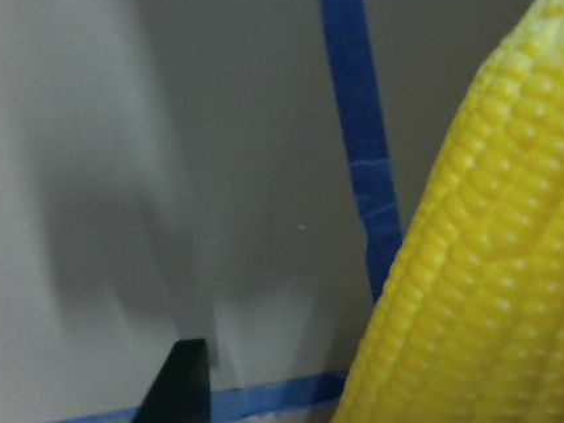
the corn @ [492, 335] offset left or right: Right by 0.016 metres.
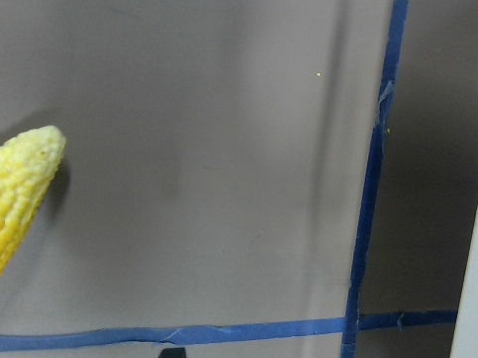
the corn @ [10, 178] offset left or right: Left by 0.123 metres.
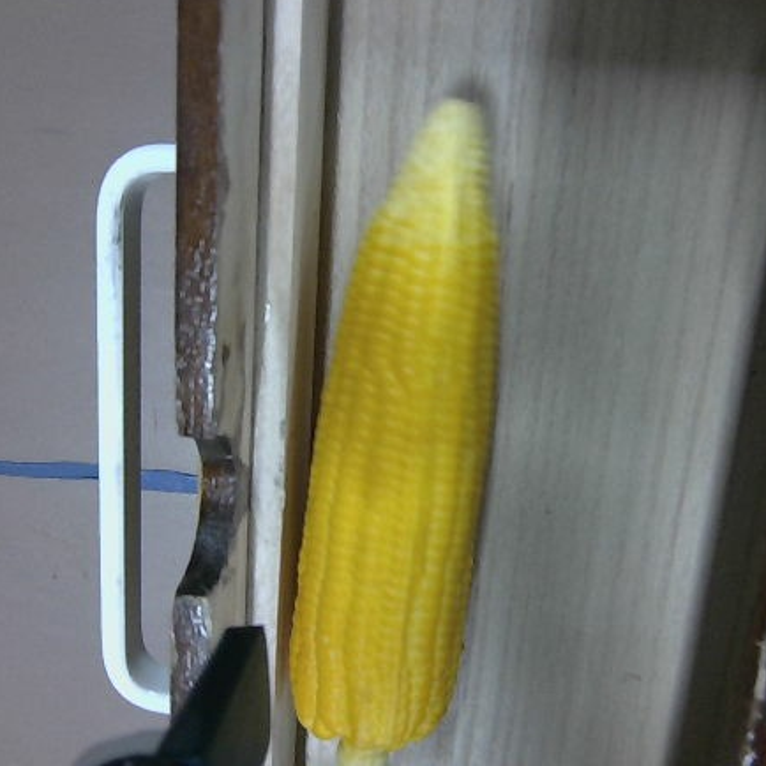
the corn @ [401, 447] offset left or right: Left by 0.023 metres.
